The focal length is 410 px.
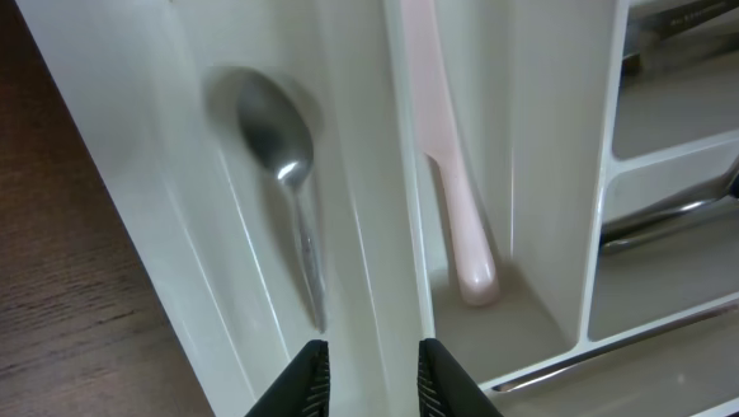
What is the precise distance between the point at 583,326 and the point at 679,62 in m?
0.140

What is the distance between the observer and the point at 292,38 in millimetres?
159

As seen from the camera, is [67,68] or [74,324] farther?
[74,324]

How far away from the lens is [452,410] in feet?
0.200

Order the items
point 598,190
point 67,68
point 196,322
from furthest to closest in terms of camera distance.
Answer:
point 598,190, point 196,322, point 67,68

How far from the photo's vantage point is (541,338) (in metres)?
0.211

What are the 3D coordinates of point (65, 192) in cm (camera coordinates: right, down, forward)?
(-11.9, -0.6, 16.2)

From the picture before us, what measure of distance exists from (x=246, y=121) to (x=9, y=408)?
17.7 centimetres

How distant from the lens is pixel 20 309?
0.175 m

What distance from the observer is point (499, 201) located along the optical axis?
21.1 centimetres

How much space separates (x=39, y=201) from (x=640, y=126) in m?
0.251

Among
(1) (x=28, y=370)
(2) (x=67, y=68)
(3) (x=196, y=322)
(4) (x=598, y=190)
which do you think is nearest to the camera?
(2) (x=67, y=68)

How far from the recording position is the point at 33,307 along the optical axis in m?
0.176

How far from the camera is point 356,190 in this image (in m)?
0.190

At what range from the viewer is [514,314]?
223 millimetres

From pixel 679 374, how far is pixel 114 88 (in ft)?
1.224

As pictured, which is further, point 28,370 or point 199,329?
point 28,370

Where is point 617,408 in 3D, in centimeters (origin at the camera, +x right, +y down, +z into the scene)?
(16.9, 13.6, 27.3)

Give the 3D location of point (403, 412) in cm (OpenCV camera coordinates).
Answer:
(2.0, 12.1, 24.2)

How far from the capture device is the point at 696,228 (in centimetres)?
25.4

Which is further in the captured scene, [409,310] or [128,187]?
[409,310]

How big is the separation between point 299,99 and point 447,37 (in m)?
0.068

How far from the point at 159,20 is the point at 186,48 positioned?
0.052 feet
